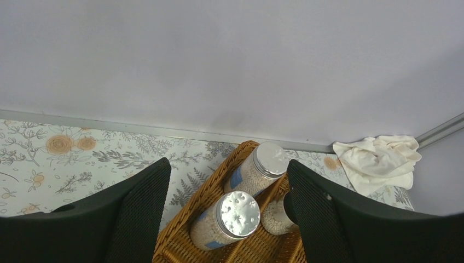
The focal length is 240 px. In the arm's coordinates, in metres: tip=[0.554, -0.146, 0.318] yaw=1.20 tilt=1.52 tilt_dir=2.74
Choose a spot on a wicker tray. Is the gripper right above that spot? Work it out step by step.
Wicker tray: at (265, 247)
Where the gripper would land: (161, 250)
Gap right in the image ≈ 0.186 m
Gap up in the image ≈ 0.015 m
Image right, in the arm's axes = (cos(yaw), sin(yaw)) = (cos(1.20), sin(1.20)) = (0.362, 0.932)
Image up, in the arm's axes = (-sin(yaw), cos(yaw)) = (-0.932, 0.362)
Move = gap right · image right + gap up · image up = 0.186 · (0.362, 0.932) + 0.015 · (-0.932, 0.362) = (0.053, 0.179) m
Goal = tip + move = (0.554, -0.146) + (0.053, 0.179) = (0.607, 0.033) m
Distance to move = √(0.053² + 0.179²) = 0.187 m
Lined up (within 0.02 m)? 0.187 ≥ 0.02, so no
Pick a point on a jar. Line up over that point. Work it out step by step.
Jar: at (227, 222)
Where the gripper would land: (161, 250)
Gap right in the image ≈ 0.056 m
Gap up in the image ≈ 0.009 m
Image right, in the arm's axes = (cos(yaw), sin(yaw)) = (cos(1.20), sin(1.20)) = (0.362, 0.932)
Image up, in the arm's axes = (-sin(yaw), cos(yaw)) = (-0.932, 0.362)
Move = gap right · image right + gap up · image up = 0.056 · (0.362, 0.932) + 0.009 · (-0.932, 0.362) = (0.012, 0.055) m
Goal = tip + move = (0.554, -0.146) + (0.012, 0.055) = (0.566, -0.091) m
Distance to move = √(0.012² + 0.055²) = 0.056 m
Already lined up (within 0.02 m)? 0.056 ≥ 0.02, so no
